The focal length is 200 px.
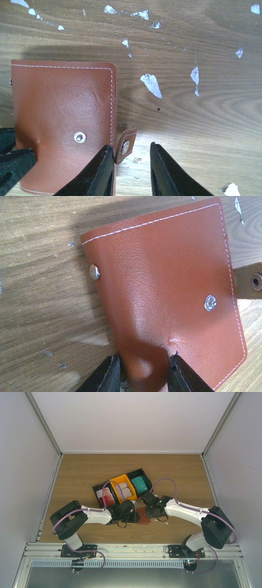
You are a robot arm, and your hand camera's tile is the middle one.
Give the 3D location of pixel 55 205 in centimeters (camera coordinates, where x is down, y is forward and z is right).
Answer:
(-3.6, 8.4, -3.1)

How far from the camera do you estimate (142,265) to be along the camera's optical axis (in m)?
0.085

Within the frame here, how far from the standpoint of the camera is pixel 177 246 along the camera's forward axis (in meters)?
0.094

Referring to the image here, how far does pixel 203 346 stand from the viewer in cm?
10.6

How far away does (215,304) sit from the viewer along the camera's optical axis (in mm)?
110

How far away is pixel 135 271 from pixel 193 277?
0.034 m

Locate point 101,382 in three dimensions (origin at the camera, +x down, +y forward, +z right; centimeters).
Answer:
(3.1, 6.8, -1.0)

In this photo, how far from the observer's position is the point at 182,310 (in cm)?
9.7

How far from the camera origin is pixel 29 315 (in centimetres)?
7.9

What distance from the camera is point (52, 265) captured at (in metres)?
0.083

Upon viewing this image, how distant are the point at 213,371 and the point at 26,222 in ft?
0.392

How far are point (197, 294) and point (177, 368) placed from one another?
42 millimetres

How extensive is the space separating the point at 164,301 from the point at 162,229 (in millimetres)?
33

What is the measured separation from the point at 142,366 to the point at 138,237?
5.7 cm

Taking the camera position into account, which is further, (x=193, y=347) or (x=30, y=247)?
(x=193, y=347)

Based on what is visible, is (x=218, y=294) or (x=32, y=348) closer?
(x=32, y=348)

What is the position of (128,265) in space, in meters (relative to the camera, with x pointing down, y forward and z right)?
(-0.012, 0.082, -0.001)

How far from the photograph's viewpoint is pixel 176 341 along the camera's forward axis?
9.7 cm

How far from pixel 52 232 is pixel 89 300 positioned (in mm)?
32

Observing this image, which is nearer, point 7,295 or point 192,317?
point 7,295

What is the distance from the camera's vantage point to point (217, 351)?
11.3cm
